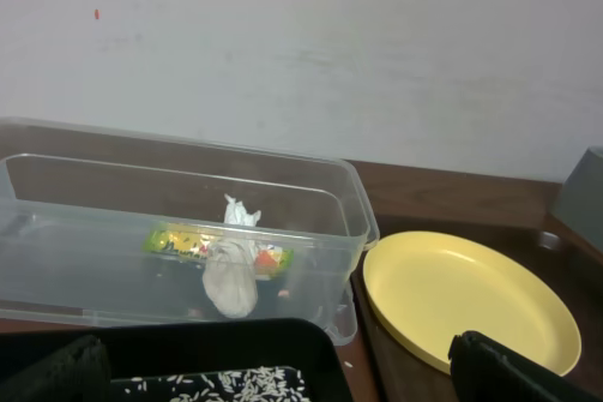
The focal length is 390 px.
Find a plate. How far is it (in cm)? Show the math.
Position in the image: (448, 288)
Endpoints: (371, 301), (564, 305)
Apparent size = √((564 − 371)² + (305 − 301)²) = 193 px
Actual size ≈ 17.5 cm
Depth = focal length × actual size ÷ apparent size = 390 × 17.5 ÷ 193 = 35.4 cm
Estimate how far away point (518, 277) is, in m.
0.38
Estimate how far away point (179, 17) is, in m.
0.52
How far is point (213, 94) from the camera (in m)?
0.57
